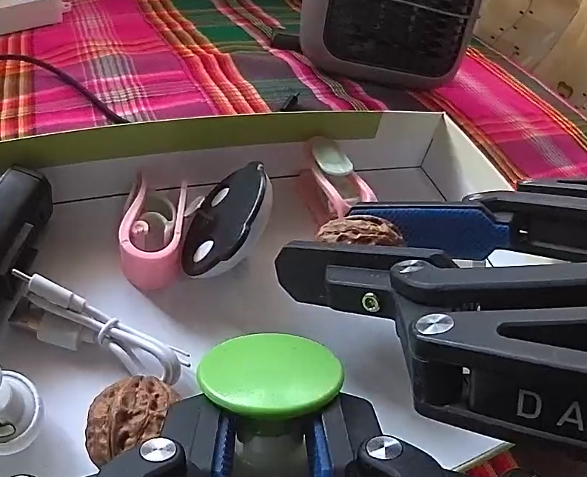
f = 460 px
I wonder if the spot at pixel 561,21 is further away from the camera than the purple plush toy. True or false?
This image doesn't seem to have a purple plush toy in it.
